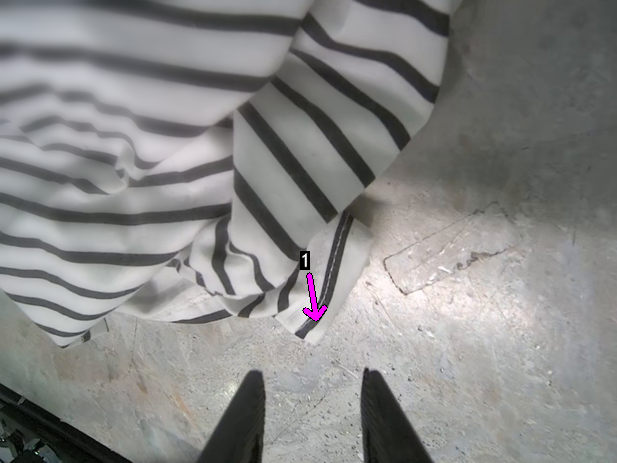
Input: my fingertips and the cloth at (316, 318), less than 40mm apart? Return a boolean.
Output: false
